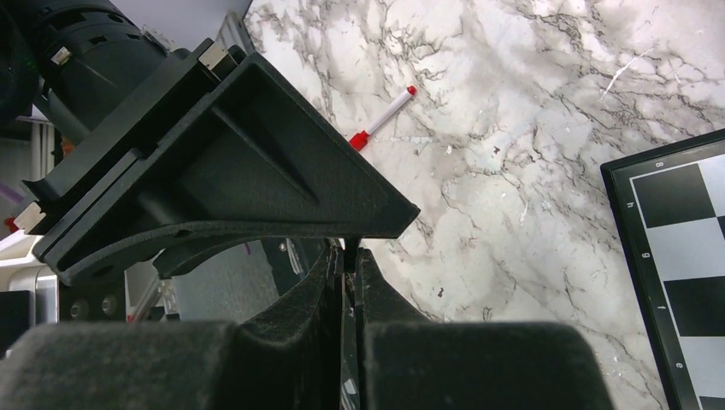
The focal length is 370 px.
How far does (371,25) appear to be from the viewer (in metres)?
0.425

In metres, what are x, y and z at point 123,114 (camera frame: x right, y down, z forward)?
(-0.083, -0.032, 0.126)

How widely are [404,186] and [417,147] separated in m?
0.042

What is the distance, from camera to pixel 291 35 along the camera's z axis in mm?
542

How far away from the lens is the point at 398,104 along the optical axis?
38.2cm

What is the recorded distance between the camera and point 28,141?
2496mm

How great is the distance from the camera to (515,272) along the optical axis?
0.295m

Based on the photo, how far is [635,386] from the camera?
0.237 metres

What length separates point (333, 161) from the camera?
0.443ft

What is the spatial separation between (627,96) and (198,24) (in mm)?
718

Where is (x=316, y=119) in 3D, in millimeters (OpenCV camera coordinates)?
(-17, -31, 133)

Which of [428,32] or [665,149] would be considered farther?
[428,32]

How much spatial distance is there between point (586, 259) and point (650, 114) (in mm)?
104

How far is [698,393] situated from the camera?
20.4cm

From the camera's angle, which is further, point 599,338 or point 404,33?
point 404,33

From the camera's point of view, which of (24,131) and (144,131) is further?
(24,131)

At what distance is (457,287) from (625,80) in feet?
0.660

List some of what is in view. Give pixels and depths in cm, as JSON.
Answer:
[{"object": "red-capped pen", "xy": [380, 120], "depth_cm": 39.9}]
